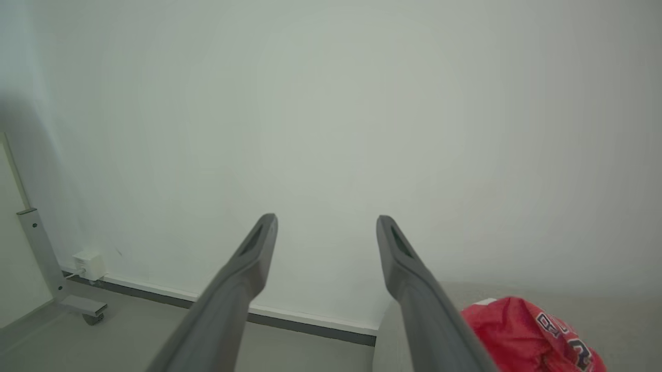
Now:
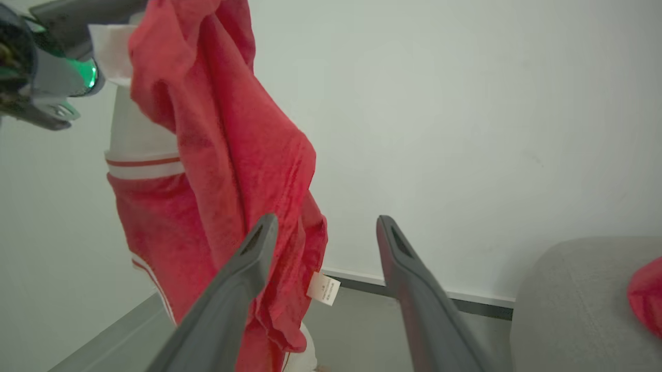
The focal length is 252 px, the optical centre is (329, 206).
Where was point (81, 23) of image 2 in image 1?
out of view
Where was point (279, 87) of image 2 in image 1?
[181, 111]
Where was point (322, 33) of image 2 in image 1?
[228, 71]
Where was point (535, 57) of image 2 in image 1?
[403, 131]
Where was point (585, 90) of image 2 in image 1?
[439, 163]
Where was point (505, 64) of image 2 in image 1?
[381, 132]
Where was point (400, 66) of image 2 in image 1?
[297, 116]
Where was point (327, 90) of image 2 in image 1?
[229, 124]
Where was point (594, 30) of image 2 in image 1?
[447, 117]
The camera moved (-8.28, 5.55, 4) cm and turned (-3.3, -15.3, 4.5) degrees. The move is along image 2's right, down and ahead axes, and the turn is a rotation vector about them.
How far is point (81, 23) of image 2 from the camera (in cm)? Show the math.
In image 1: out of view, so can't triangulate
Depth ≈ 12.7 cm
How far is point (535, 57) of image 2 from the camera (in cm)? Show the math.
In image 1: (403, 131)
Lens distortion: too large to triangulate
Depth ≈ 41.2 cm
